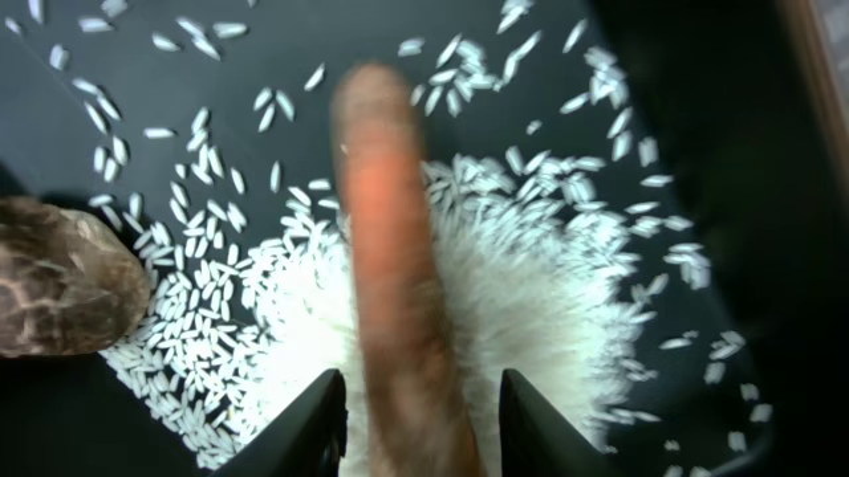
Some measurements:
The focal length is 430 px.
Input: What's the approach-axis offset to the carrot at [391, 252] from the fingertips in centimeters? Return JSON.
Output: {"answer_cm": 2.0}
Input: need to line up on the carrot at [391, 252], how much each way
[centimeters] Return JSON. Positive means left and up.
Output: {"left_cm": 0.7, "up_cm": 2.5}
